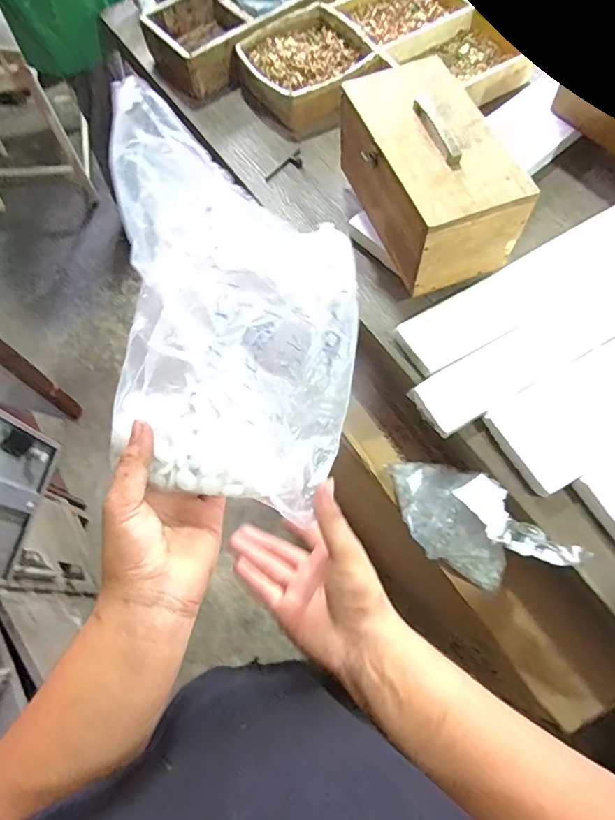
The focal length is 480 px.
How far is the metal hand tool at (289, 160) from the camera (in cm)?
102.7
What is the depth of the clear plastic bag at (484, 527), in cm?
77.3
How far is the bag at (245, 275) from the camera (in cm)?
38.1
